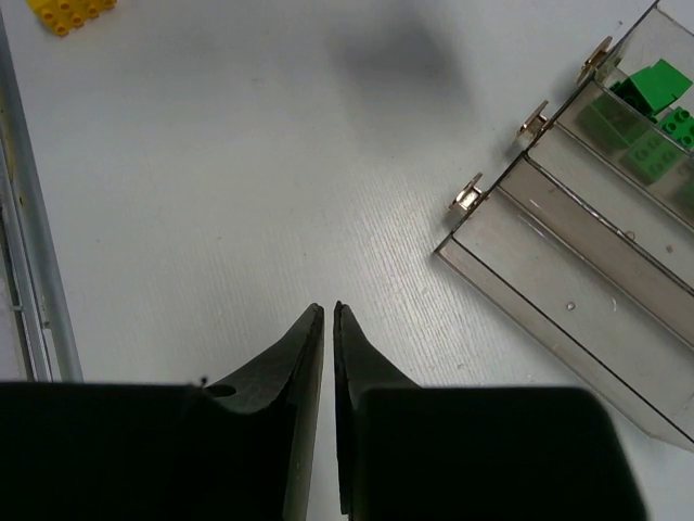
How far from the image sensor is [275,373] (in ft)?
0.28

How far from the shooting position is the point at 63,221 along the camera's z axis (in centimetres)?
35.4

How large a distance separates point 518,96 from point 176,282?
33.2 centimetres

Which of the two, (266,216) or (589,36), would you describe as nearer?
(266,216)

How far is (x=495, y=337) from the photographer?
334mm

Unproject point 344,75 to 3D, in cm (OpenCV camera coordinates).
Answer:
(-0.3, -16.9, 37.3)

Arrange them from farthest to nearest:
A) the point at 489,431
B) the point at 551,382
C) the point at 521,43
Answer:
the point at 521,43, the point at 551,382, the point at 489,431

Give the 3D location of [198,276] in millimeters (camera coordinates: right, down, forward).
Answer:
(-121, 8, 345)

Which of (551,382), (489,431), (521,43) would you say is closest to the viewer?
(489,431)

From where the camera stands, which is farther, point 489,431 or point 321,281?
point 321,281

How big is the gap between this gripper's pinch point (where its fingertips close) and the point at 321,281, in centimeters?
19.4

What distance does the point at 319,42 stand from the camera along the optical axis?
0.38 metres

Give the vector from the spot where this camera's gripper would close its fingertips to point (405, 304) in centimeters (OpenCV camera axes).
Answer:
(5.2, 1.3, 19.0)

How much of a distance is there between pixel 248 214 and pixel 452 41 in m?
0.24

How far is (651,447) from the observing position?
0.03 m

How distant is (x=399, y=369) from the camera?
3.55 inches

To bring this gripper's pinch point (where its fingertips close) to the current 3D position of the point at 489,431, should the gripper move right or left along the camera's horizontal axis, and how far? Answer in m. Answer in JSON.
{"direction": "right", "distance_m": 0.017}

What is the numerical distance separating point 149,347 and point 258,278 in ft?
0.34

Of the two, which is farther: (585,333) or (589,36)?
(589,36)

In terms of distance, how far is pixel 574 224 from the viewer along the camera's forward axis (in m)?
0.32

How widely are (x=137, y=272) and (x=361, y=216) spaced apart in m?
0.19

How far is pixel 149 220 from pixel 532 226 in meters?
0.32

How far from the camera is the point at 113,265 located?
13.67 inches

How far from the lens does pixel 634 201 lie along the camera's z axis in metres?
0.35

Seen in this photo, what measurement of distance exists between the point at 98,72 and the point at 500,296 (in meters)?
0.40

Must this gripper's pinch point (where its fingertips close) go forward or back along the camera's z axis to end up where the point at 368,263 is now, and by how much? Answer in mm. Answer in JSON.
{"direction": "forward", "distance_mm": 195}

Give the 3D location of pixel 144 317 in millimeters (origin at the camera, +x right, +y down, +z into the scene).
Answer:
(-163, 41, 340)
